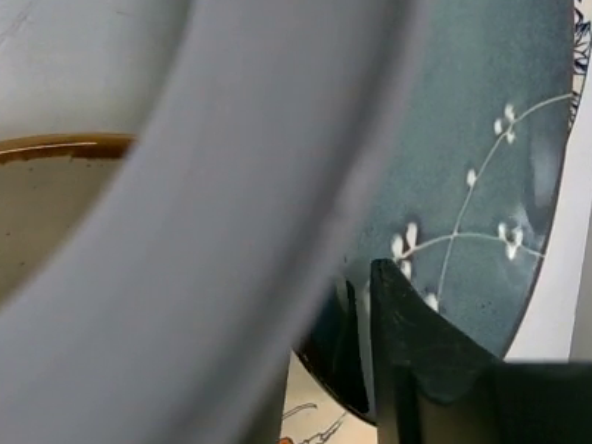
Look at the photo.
Relative to the camera, pixel <371, 400> sits at a depth of 14.9 centimeters.
The range offset of pixel <485, 172> beyond pixel <261, 19> is 7.1 centimeters.
Out of pixel <9, 313> and pixel <284, 41>, the one further from the camera is pixel <284, 41>.
